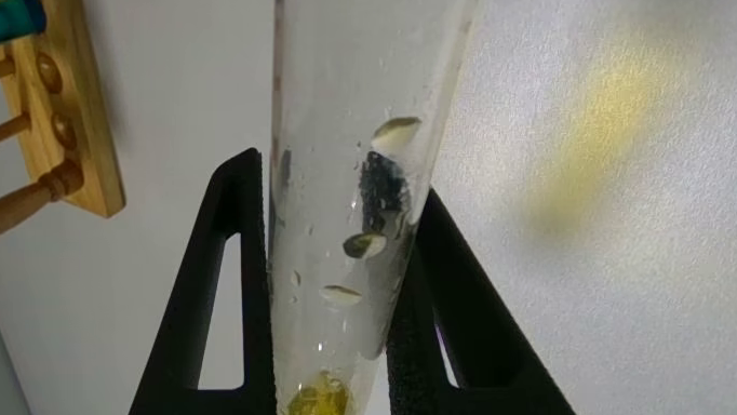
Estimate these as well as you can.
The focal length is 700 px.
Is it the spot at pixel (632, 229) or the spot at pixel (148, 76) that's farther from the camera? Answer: spot at pixel (148, 76)
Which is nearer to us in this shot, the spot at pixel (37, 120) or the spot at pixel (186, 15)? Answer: spot at pixel (186, 15)
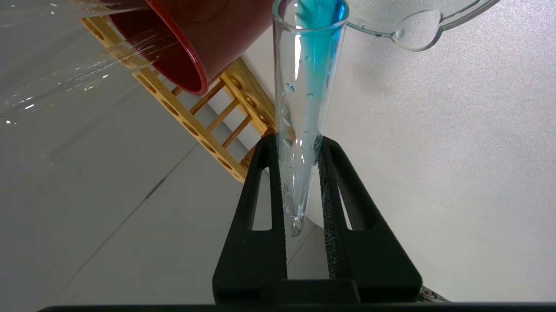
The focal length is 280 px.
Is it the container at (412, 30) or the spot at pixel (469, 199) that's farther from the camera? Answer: spot at pixel (469, 199)
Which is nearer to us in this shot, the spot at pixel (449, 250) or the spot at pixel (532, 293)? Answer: spot at pixel (532, 293)
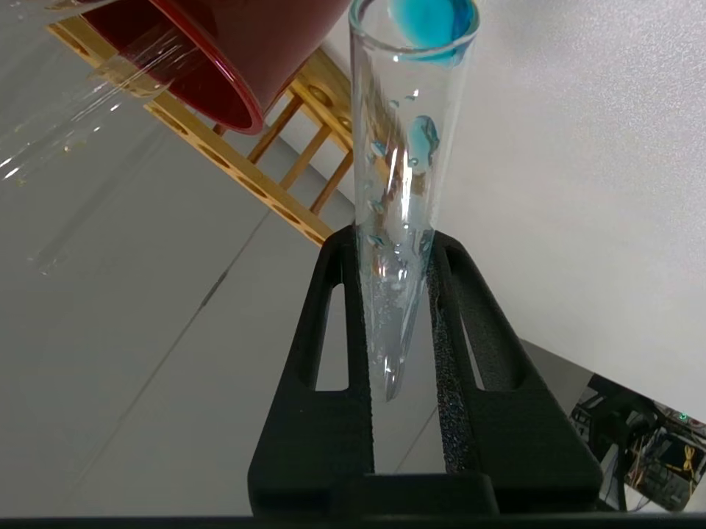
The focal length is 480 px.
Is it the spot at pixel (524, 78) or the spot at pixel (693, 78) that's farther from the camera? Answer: spot at pixel (524, 78)
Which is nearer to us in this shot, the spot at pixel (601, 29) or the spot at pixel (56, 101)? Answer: spot at pixel (601, 29)
